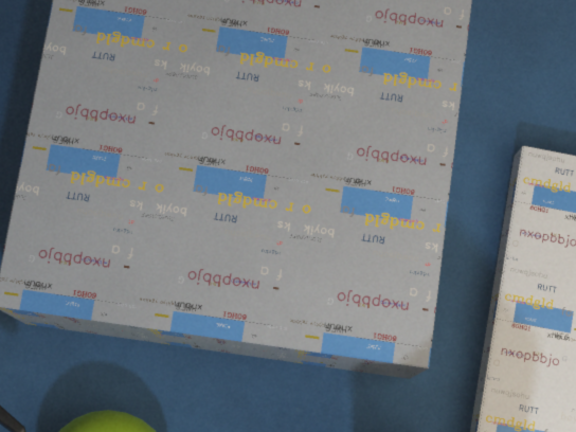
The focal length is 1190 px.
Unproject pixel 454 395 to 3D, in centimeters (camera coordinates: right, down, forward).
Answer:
(11.0, 11.8, 78.6)

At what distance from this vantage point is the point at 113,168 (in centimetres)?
71.2

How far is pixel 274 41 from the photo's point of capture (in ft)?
2.39

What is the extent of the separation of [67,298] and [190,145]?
0.379 feet

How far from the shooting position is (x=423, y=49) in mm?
730

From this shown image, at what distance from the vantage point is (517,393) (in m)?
0.76

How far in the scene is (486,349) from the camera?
2.555ft

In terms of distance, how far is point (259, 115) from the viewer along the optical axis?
72.0cm

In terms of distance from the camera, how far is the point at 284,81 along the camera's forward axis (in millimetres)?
724

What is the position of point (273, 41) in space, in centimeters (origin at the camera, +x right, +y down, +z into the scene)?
(-0.9, -10.7, 72.9)

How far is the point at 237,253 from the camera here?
70.3cm

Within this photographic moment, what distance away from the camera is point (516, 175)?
0.80 m

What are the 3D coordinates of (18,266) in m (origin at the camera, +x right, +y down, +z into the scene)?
(-0.158, 0.029, 0.699)

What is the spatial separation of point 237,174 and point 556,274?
0.732 ft
